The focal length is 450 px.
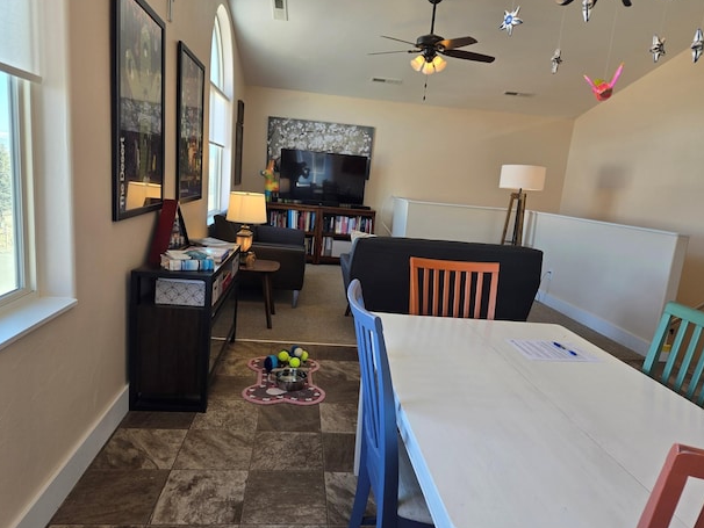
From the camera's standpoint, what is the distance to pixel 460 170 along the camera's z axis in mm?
6833

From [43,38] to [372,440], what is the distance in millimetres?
1616

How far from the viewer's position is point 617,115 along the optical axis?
591 cm

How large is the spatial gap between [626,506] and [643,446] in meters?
0.27

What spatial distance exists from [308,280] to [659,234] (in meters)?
3.47

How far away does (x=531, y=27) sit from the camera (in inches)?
179

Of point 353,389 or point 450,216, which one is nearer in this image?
point 353,389

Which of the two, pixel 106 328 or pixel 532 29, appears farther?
pixel 532 29

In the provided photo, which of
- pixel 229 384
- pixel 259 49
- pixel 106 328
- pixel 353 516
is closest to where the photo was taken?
pixel 353 516

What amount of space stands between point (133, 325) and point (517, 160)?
20.4ft

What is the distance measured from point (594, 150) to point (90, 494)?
6940mm

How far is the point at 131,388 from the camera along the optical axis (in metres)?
2.24

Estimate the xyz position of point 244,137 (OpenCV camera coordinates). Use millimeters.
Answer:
(-1532, -1806, 6361)

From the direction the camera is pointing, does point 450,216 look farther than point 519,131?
No

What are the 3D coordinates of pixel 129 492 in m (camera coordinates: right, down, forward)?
(-0.84, 0.87, 1.70)

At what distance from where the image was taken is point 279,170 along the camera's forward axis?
6398 mm

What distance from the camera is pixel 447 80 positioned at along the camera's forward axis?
19.0ft

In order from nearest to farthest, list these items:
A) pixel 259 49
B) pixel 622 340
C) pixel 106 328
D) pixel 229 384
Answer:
1. pixel 106 328
2. pixel 229 384
3. pixel 622 340
4. pixel 259 49

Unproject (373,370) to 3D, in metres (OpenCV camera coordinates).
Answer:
(0.06, 0.29, 1.21)

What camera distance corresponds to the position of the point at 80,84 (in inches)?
61.1

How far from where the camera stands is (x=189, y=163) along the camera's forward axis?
123 inches

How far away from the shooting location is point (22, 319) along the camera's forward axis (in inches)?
53.6

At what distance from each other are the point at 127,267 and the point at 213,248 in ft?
2.39
